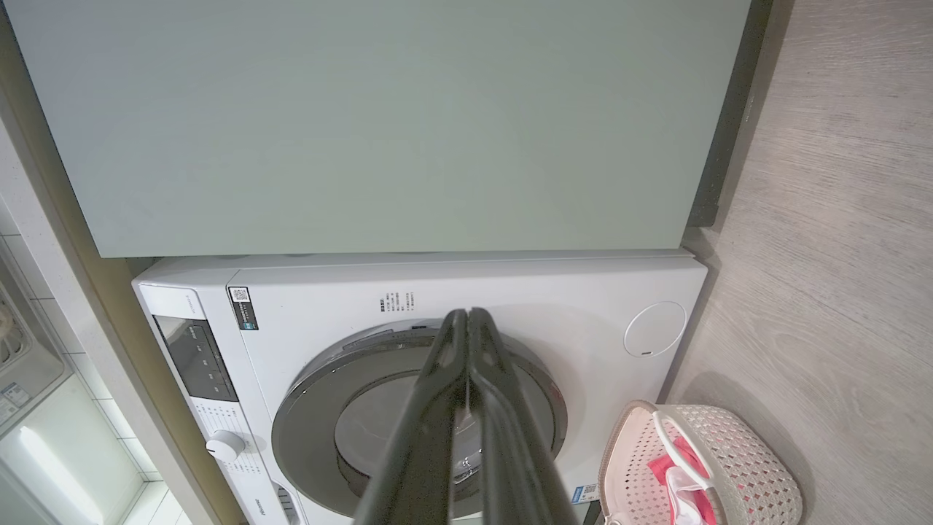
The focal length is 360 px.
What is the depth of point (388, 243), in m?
0.484
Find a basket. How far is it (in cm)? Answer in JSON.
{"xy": [751, 474], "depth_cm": 44.4}
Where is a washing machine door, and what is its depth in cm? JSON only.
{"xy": [307, 411], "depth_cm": 54.5}
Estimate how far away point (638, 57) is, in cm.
42.2
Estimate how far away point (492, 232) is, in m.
0.498
